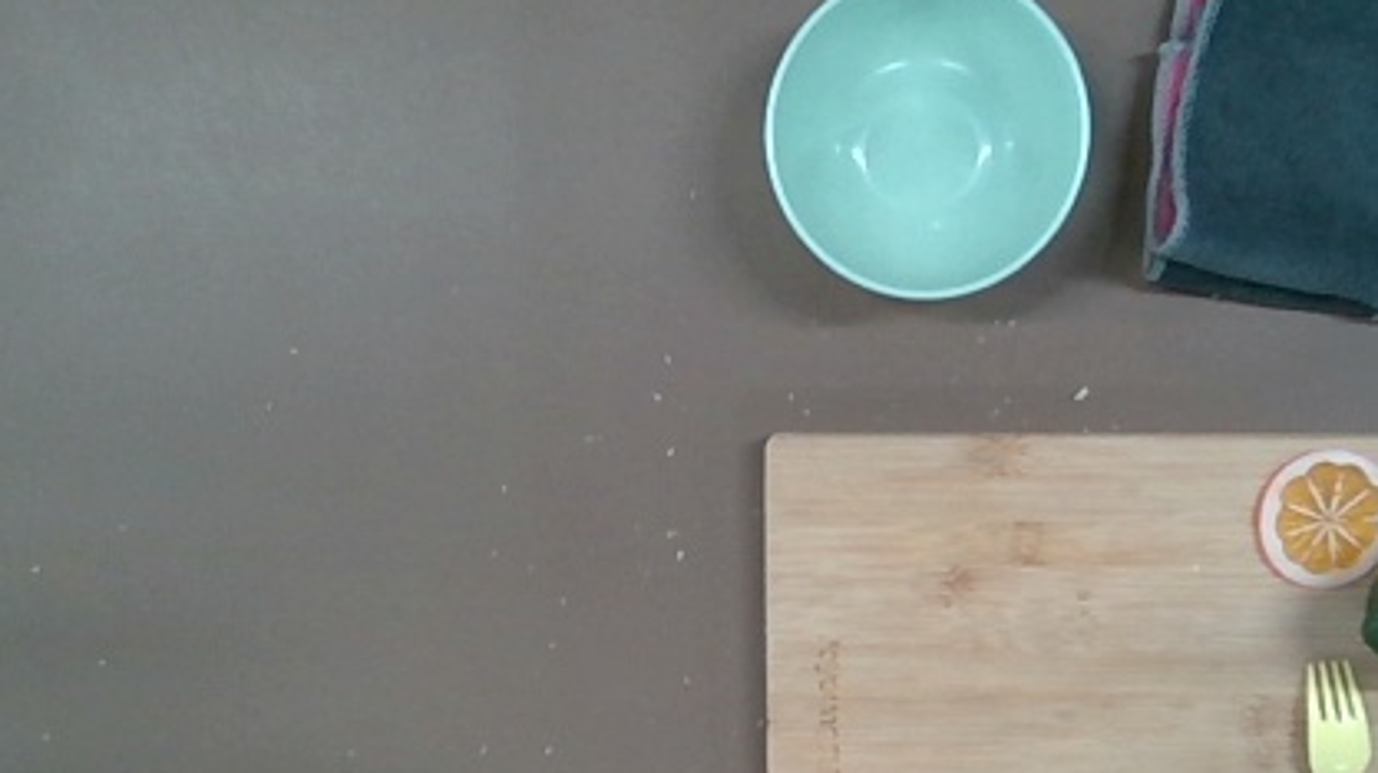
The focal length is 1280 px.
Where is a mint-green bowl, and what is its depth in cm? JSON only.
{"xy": [930, 100], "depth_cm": 50.5}
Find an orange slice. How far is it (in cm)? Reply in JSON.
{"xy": [1326, 507], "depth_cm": 52.5}
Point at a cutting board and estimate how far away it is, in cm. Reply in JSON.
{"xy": [1042, 652], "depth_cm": 54.4}
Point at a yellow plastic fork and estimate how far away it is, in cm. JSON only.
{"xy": [1343, 744], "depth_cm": 53.6}
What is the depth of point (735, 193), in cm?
52.9
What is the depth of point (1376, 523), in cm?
52.5
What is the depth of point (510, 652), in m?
0.567
